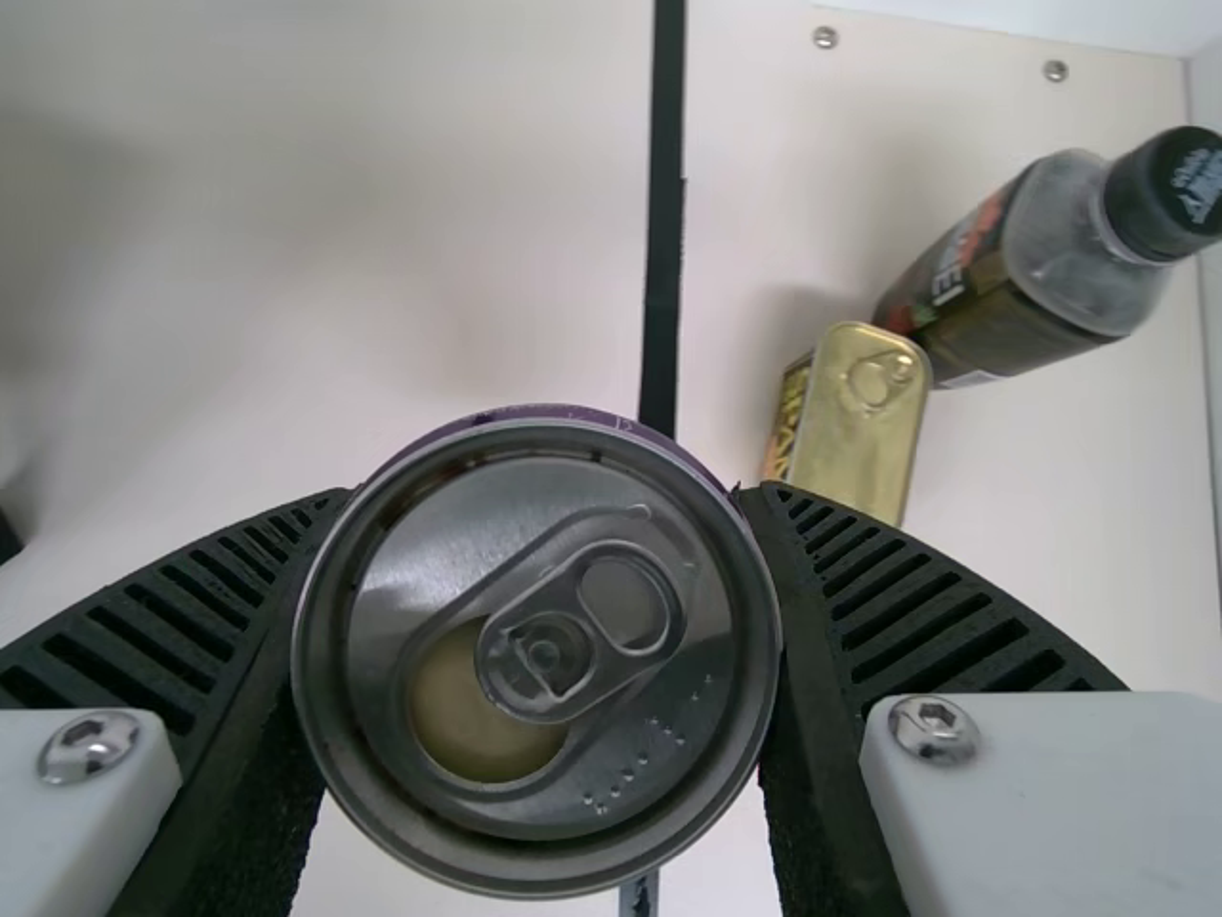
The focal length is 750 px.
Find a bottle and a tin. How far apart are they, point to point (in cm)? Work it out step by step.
Bottle: pixel (1001, 287), depth ≈ 28.2 cm
Tin: pixel (854, 442), depth ≈ 33.4 cm
Offset across the image ≈ 7.0 cm
Depth offset = 33.4 - 28.2 = 5.2 cm
Straight-line distance = √(offset across the image² + depth offset²) = √(7.0² + 5.2²) = 8.7 cm
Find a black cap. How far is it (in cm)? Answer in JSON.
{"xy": [1169, 193], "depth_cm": 23.4}
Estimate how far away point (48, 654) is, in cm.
7.4
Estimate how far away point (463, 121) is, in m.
0.38
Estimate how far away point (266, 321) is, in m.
0.35
